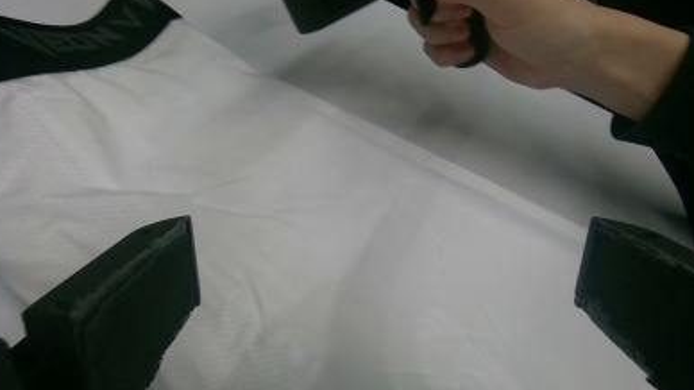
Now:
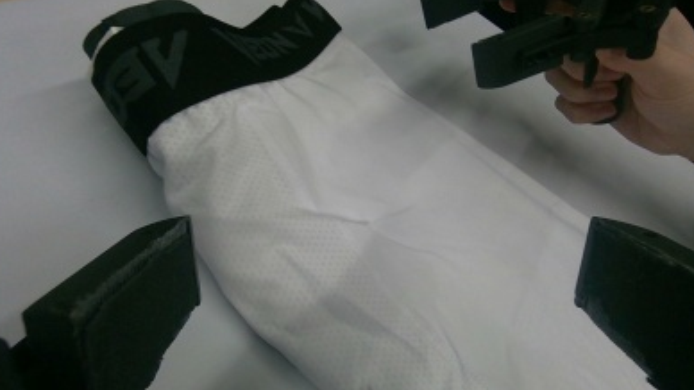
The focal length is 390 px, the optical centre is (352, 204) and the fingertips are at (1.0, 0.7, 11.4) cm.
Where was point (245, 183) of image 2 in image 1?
[20, 169]
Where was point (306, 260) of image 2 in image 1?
[91, 236]
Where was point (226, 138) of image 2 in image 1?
out of view
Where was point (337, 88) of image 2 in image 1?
[172, 74]
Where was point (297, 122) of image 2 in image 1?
[108, 108]
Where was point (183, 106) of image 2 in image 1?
out of view
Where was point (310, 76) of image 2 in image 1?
[137, 64]
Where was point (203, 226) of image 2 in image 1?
out of view
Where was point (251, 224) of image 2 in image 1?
[23, 208]
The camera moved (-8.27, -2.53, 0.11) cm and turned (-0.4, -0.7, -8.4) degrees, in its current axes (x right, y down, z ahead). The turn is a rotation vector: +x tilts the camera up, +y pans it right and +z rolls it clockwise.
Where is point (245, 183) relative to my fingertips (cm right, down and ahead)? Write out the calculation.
Same point in image 1: (20, 169)
Lens distortion: small
Without the rotation = (20, 169) rotated by (0.4, 0.7, 8.4) degrees = (37, 119)
Shift in x = 37 - 245 = -208 px
Pixels from centre = 37 - 352 = -315 px
Depth = (focal length · move right - pixels from centre · move ahead) / shift = (390 · (-8.27) - (-315) · 0.11) / (-208) = (-3225.3 - (-34.65)) / (-208) = -3190.65 / (-208) = 15.3 cm
Right of the camera = (x - centre x) · depth / focal length = (245 - 352) · 15.3 / 390 = -4.2 cm
Down from the camera = (y - centre y) · depth / focal length = (183 - 204) · 15.3 / 390 = -0.8 cm
Offset = (right, down, depth) - fingertips = (-4.2, -0.8, 15.3) - (1.0, 0.7, 11.4) = (-5.2, -1.5, 3.9) cm
Would the fingertips close on that exact spot? no
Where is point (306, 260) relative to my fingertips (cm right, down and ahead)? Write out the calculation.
Same point in image 1: (91, 236)
Lens distortion: small
Without the rotation = (91, 236) rotated by (0.4, 0.7, 8.4) degrees = (96, 195)
Shift in x = 96 - 306 = -210 px
Pixels from centre = 96 - 352 = -256 px
Depth = (focal length · move right - pixels from centre · move ahead) / shift = (390 · (-8.27) - (-256) · 0.11) / (-210) = (-3225.3 - (-28.16)) / (-210) = -3197.14 / (-210) = 15.2 cm
Right of the camera = (x - centre x) · depth / focal length = (306 - 352) · 15.2 / 390 = -1.8 cm
Down from the camera = (y - centre y) · depth / focal length = (260 - 204) · 15.2 / 390 = 2.2 cm
Offset = (right, down, depth) - fingertips = (-1.8, 2.2, 15.2) - (1.0, 0.7, 11.4) = (-2.8, 1.5, 3.8) cm
Would the fingertips close on that exact spot? no
